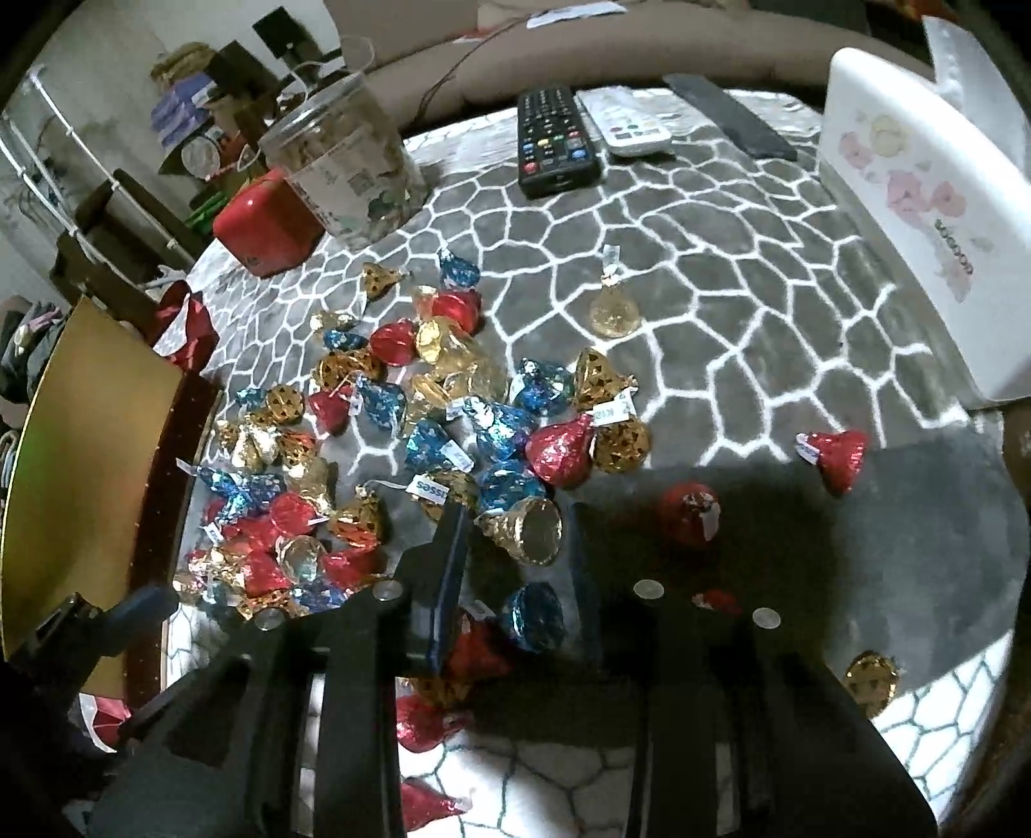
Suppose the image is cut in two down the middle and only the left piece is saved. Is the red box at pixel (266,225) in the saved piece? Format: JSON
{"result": "yes"}
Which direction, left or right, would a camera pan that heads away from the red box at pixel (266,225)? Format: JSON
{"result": "right"}
